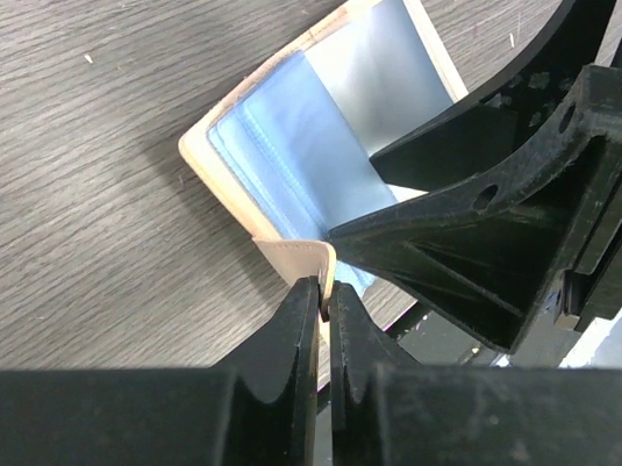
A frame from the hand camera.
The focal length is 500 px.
- does the spot at pixel (549, 248) exceed 20 cm in distance from the camera
- no
- how about the spot at pixel (65, 33), is it farther than 35 cm from the camera
- no
- How far are the spot at pixel (437, 318) and the spot at pixel (211, 243) from each other?
- Around 14.1 cm, point to point.
- Please tell me whether the spot at pixel (437, 318) or the spot at pixel (307, 302) is farther from the camera.
- My answer is the spot at pixel (437, 318).
- From the camera's viewpoint, is the spot at pixel (369, 250) closer in than the spot at pixel (250, 286)?
- yes
- I need the actual distance from the spot at pixel (65, 33) to the spot at pixel (250, 286), not the on-screen one.
- That's roughly 11.9 cm.
- The spot at pixel (211, 243) is less than 10 cm from camera, true?
- no
- Report the point-to-point distance between the spot at pixel (369, 250) and the spot at pixel (307, 302).
- Around 6.9 cm, point to point.
